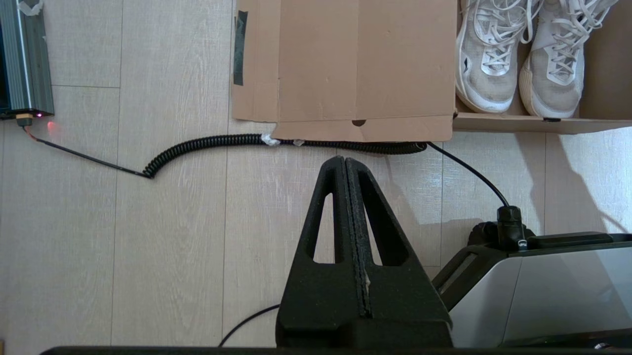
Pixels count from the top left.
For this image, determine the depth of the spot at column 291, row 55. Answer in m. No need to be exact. 0.61 metres
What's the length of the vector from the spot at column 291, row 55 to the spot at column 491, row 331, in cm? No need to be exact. 54 centimetres
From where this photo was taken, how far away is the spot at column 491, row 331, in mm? 379 millimetres
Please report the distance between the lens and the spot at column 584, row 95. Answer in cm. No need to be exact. 63 centimetres
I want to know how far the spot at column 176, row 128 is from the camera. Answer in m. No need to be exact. 0.61 metres
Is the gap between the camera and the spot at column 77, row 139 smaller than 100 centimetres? yes
